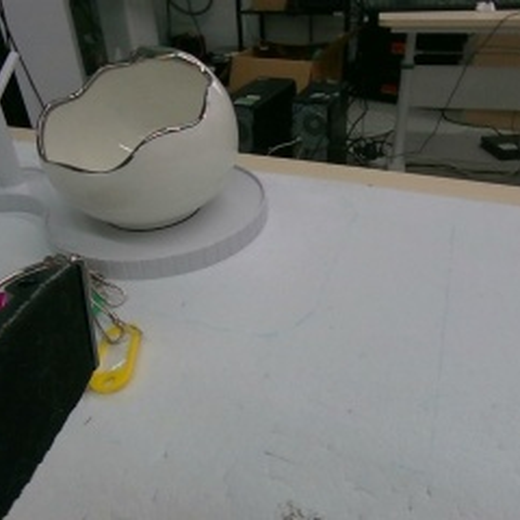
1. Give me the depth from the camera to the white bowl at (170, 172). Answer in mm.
285 millimeters
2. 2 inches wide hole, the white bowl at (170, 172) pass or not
no
